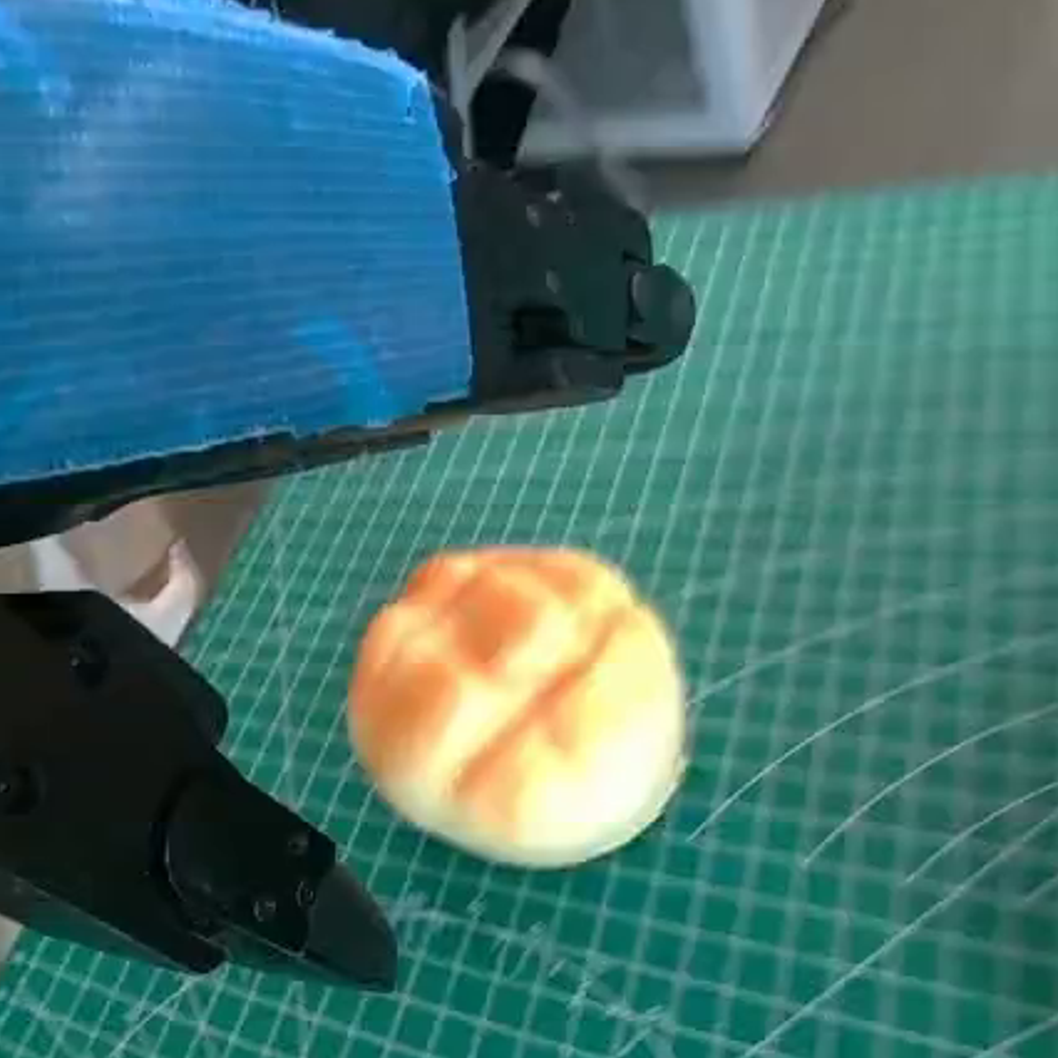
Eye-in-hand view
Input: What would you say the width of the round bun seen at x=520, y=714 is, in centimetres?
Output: 7.4
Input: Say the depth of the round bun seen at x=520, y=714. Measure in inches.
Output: 7.9
